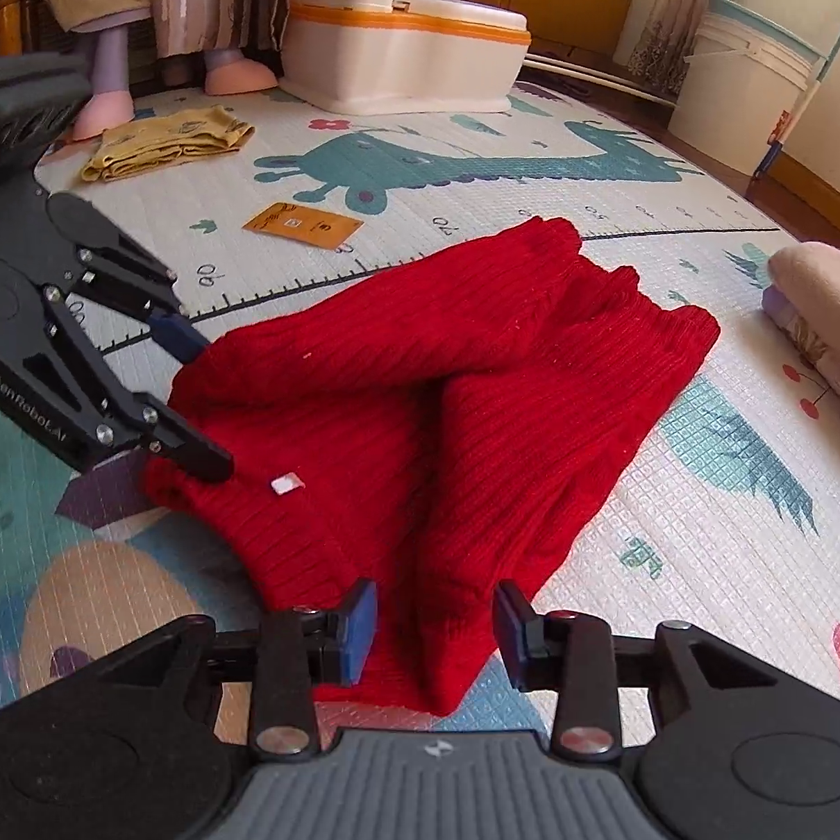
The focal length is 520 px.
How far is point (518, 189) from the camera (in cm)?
49.7
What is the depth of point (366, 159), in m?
0.484
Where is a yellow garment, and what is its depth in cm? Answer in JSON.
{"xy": [141, 145], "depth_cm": 43.0}
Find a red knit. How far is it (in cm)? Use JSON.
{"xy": [458, 409], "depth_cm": 23.5}
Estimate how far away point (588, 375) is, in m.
0.269
